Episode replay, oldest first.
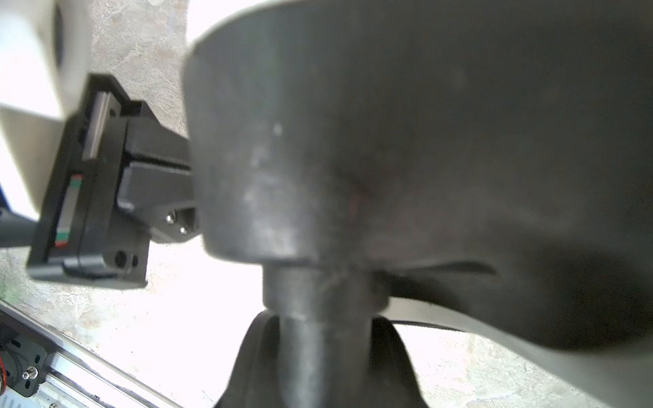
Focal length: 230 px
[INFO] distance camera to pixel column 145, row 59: 11.0 inches.
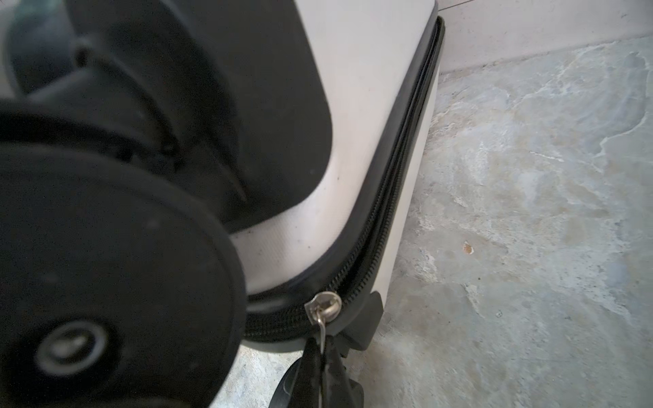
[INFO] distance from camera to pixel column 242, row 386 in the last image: 8.2 inches.
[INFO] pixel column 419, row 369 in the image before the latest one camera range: 10.1 inches.
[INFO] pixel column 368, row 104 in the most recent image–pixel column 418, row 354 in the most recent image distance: 6.8 inches.
